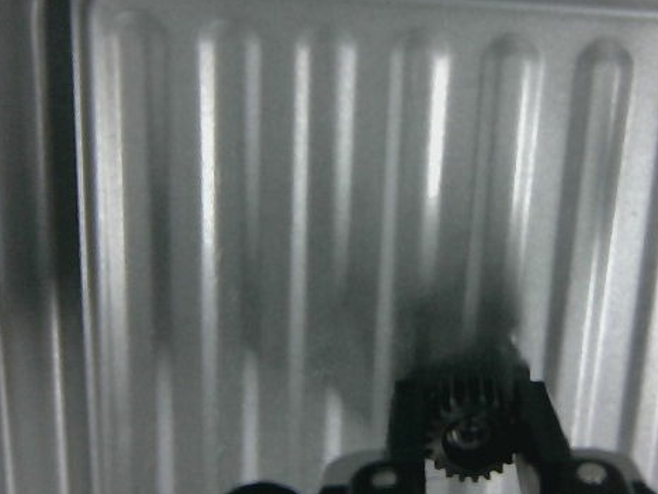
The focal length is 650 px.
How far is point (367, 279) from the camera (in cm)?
15.3
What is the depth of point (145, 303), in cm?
15.3
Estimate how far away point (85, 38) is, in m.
0.141
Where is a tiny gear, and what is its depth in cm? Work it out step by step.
Position in the image: (468, 429)
Opposite edges: (469, 376), (469, 477)
Size in the image = 477 - 376 = 101 px
Real size ≈ 2.2 cm
Depth = focal length × real size / size in the image = 650 × 2.2 / 101 = 14.2 cm
